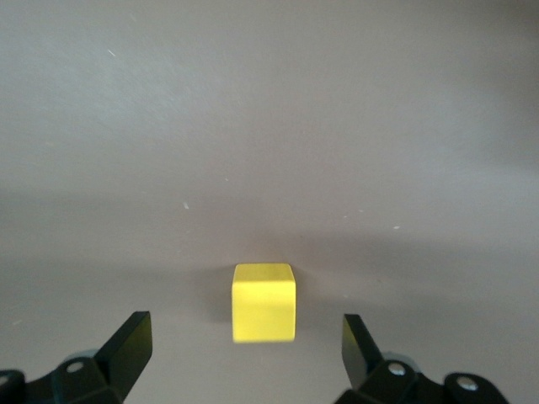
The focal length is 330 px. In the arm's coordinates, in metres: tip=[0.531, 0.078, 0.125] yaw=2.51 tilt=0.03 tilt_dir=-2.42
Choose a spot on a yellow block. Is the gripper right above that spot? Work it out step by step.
Yellow block: pixel (263, 286)
Spot straight below the gripper: (257, 255)
Error right in the image ≈ 0.005 m
Error up in the image ≈ -0.010 m
Image right, in the arm's axes = (cos(yaw), sin(yaw)) = (cos(2.51), sin(2.51)) = (-0.807, 0.590)
Image up, in the arm's axes = (-sin(yaw), cos(yaw)) = (-0.590, -0.807)
Move = error right × image right + error up × image up = 0.005 × (-0.807, 0.590) + (-0.010) × (-0.590, -0.807) = (0.002, 0.011) m
Goal = tip + move = (0.531, 0.078) + (0.002, 0.011) = (0.533, 0.089) m
Length of the move = √(0.002² + 0.011²) = 0.011 m
Lined up (within 0.02 m)? 0.011 < 0.02, so yes
